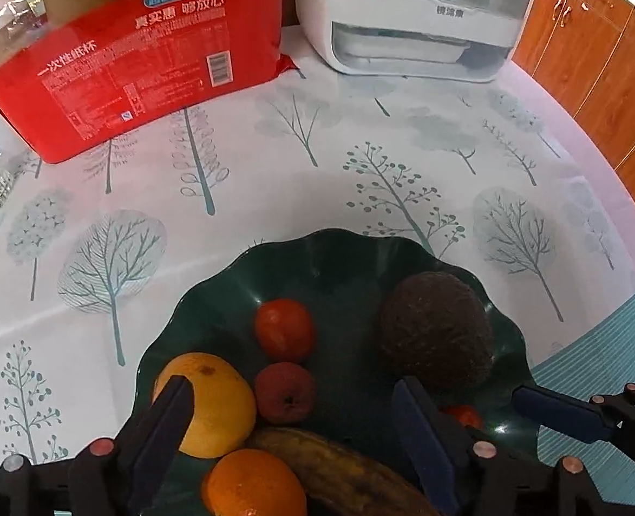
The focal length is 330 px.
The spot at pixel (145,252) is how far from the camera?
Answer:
around 221 mm
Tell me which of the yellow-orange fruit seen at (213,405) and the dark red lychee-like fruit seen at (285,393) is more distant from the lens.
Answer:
the dark red lychee-like fruit
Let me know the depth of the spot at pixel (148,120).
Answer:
around 288 mm
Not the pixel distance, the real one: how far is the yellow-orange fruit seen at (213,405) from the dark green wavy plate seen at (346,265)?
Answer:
around 113 mm
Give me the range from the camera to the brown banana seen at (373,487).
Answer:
around 125 mm
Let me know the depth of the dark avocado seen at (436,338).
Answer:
around 147 mm
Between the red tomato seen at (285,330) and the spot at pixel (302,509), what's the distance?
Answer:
around 91 mm
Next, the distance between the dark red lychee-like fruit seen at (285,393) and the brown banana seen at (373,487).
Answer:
around 63 mm
